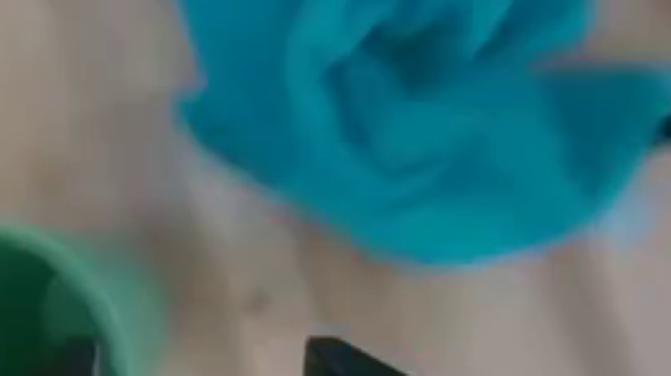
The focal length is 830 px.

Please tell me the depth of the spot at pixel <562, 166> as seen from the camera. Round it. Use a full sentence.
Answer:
The distance between the lens and the spot at pixel <562, 166> is 12 inches.
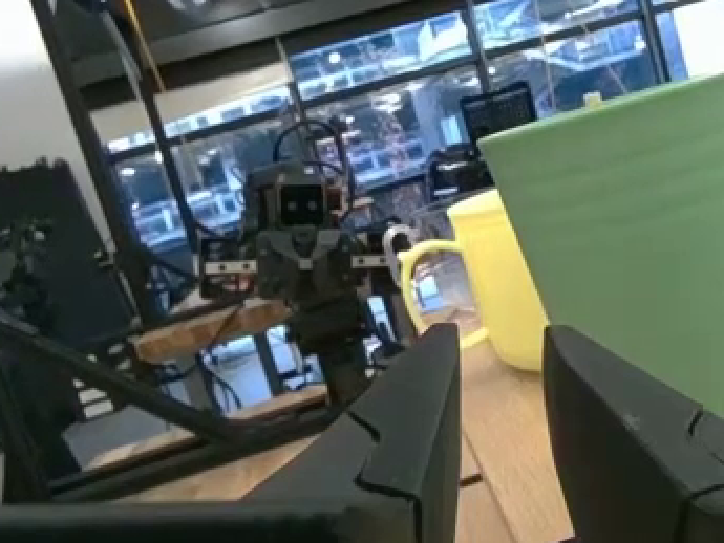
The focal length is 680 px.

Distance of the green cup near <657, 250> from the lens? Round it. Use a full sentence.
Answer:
The scene depth at the green cup near <657, 250> is 7 inches.
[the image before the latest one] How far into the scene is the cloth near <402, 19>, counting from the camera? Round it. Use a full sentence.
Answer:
The scene depth at the cloth near <402, 19> is 11 inches.
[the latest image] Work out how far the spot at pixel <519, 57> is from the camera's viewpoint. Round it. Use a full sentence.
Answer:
Looking through the camera, the spot at pixel <519, 57> is about 176 inches away.
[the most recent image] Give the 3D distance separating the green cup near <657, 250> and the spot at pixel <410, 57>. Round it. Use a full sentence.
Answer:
The spot at pixel <410, 57> lies at a distance from the green cup near <657, 250> of about 180 inches.
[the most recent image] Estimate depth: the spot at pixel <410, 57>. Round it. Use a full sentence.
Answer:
The estimated depth of the spot at pixel <410, 57> from the camera is 177 inches.
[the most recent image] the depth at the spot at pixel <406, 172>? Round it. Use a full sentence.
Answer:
The camera sees the spot at pixel <406, 172> at a depth of 182 inches.
